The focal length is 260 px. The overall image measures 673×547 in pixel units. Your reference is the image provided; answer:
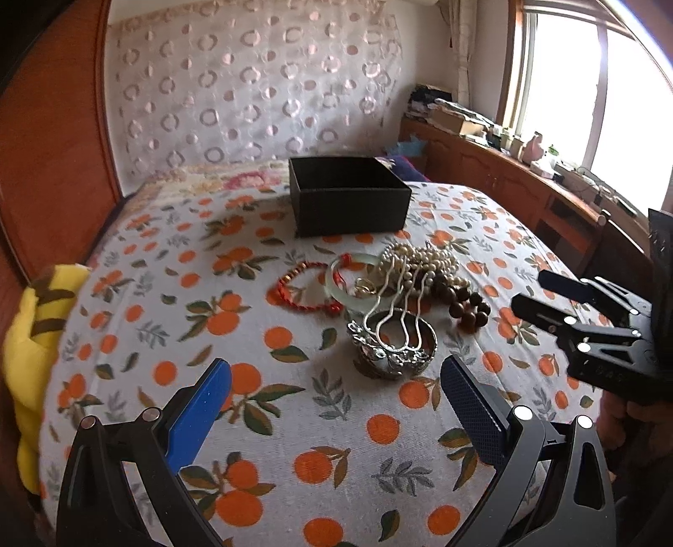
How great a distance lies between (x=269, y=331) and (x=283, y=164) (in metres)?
1.23

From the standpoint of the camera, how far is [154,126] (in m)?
1.31

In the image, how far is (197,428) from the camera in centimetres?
7.2

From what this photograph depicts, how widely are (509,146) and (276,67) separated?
5.742 ft

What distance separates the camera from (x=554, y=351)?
7.26 inches

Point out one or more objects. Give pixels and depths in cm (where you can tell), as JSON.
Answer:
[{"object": "red bead bracelet", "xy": [304, 288]}, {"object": "wooden wardrobe", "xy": [46, 147]}, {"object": "open black box", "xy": [347, 196], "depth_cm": 25.2}, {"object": "wooden counter", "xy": [526, 185], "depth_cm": 101.7}, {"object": "silver bangle", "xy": [429, 353]}, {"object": "pale jade bangle", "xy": [351, 282]}]

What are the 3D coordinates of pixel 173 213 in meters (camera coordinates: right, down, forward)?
(-0.239, -0.108, 0.316)

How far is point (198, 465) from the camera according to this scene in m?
0.11

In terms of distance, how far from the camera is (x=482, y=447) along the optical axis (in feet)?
0.21

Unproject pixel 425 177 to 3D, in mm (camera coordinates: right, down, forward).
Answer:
(456, -558, 1193)

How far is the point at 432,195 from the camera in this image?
0.41 m

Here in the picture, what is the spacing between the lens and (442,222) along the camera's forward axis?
0.34m

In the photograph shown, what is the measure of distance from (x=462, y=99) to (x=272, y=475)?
2.37 metres

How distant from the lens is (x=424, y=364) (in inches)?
6.59

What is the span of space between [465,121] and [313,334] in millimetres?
1816

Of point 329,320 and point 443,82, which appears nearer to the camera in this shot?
point 329,320

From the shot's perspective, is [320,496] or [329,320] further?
[329,320]

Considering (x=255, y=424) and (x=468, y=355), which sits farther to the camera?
(x=468, y=355)
